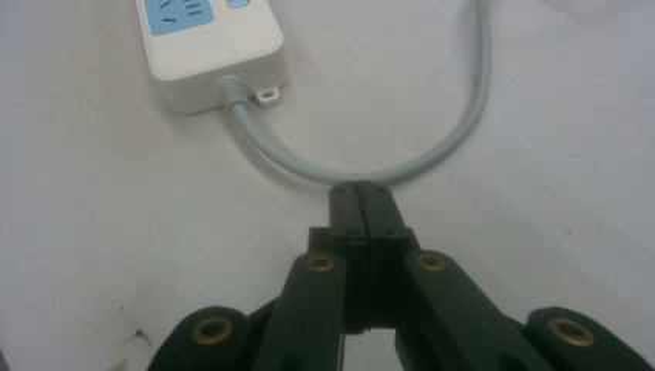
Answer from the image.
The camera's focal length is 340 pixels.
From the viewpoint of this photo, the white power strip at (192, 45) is one hundred seventy-five millimetres away.
